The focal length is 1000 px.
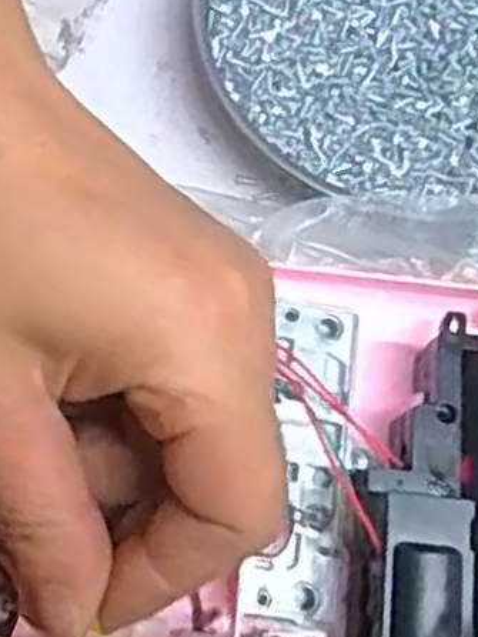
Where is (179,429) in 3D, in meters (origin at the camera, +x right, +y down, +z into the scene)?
(-0.011, 0.020, 0.187)

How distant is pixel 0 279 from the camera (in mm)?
182

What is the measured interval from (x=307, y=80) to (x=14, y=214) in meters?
0.148

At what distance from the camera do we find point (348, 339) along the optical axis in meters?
0.258

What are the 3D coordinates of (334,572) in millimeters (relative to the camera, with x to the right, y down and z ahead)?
(22, 60, 242)

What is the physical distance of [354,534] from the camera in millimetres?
244

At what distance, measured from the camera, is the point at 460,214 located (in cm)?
27.1

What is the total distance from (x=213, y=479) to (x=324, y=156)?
0.452 ft

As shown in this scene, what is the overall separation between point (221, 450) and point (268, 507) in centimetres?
1.6

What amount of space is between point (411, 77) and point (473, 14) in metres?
0.029

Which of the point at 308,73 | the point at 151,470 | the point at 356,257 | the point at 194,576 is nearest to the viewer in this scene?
the point at 194,576

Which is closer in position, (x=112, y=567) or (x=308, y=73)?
(x=112, y=567)

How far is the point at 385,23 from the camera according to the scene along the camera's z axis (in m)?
0.311

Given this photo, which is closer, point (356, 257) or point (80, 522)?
point (80, 522)

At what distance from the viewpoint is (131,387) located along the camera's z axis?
0.185 metres

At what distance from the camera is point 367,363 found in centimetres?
27.0

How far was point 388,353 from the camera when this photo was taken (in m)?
0.270

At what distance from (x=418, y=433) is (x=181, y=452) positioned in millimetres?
74

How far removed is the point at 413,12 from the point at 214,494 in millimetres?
187

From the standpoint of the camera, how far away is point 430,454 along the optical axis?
0.239m

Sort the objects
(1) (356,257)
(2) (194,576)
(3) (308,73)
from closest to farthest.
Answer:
(2) (194,576), (1) (356,257), (3) (308,73)

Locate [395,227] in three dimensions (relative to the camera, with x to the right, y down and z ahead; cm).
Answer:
(4.2, -2.5, 27.2)

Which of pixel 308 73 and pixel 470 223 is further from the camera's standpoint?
pixel 308 73
